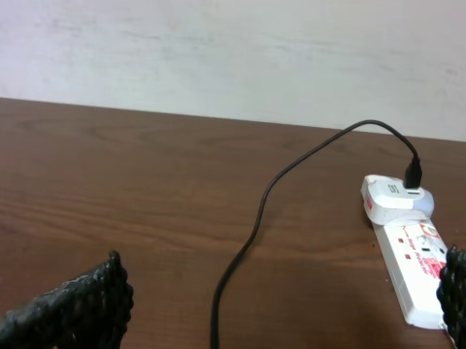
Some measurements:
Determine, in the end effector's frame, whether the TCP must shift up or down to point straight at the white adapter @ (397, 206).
down

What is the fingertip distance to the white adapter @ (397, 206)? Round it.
27 centimeters

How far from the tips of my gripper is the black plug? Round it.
29 centimeters

